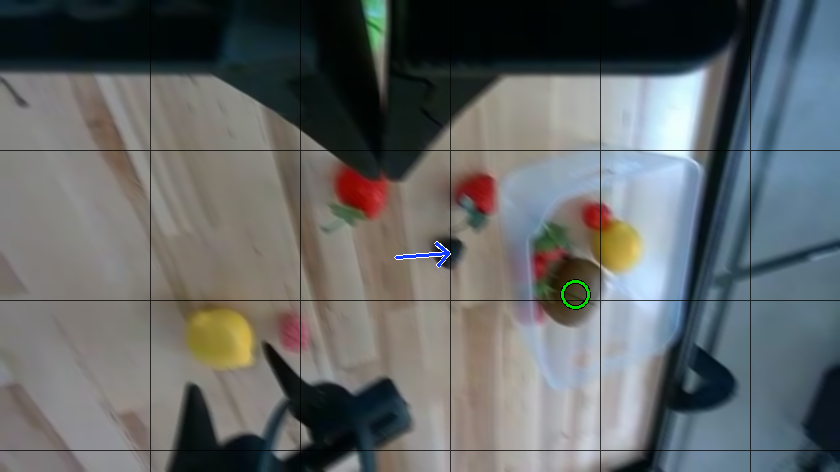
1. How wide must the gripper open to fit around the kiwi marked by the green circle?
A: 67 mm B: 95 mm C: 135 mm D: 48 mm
D: 48 mm
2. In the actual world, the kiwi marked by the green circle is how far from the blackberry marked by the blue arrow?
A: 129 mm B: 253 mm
A: 129 mm
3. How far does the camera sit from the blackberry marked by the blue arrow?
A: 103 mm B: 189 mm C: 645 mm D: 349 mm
D: 349 mm
